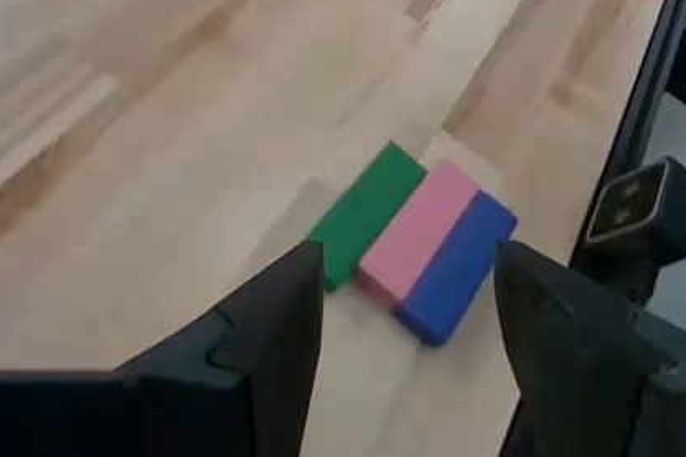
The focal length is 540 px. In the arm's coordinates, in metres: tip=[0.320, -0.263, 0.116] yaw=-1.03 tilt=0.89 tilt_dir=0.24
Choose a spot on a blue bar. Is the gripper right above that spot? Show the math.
Blue bar: at (457, 271)
Going straight down, the gripper lands at: (284, 363)
Error right in the picture ≈ 0.073 m
Error up in the picture ≈ 0.041 m
Picture right, in the arm's axes = (cos(yaw), sin(yaw)) = (cos(-1.03), sin(-1.03)) = (0.515, -0.857)
Picture up, in the arm's axes = (-sin(yaw), cos(yaw)) = (0.857, 0.515)
Move = error right × picture right + error up × picture up = 0.073 × (0.515, -0.857) + 0.041 × (0.857, 0.515) = (0.073, -0.041) m
Target = tip + move = (0.320, -0.263) + (0.073, -0.041) = (0.393, -0.304) m
Length of the move = √(0.073² + (-0.041)²) = 0.084 m
Lined up (within 0.02 m)? 0.084 ≥ 0.02, so no
